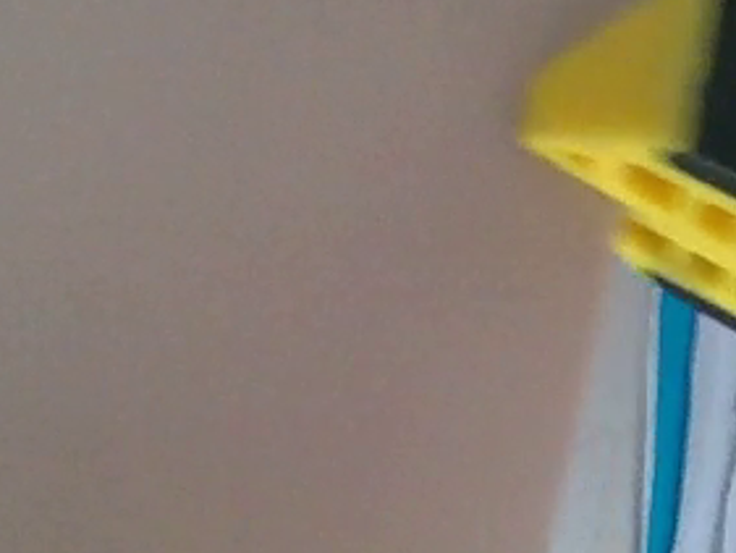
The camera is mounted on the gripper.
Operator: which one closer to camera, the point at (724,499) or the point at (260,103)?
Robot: point at (260,103)
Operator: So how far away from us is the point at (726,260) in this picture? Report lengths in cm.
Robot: 16.9
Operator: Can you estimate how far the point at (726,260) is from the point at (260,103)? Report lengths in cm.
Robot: 8.1
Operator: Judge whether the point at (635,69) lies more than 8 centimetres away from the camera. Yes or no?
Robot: yes
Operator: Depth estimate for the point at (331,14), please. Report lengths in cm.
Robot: 17.6
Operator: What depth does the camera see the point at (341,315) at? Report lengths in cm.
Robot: 17.6
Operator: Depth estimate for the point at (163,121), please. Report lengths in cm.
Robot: 16.4
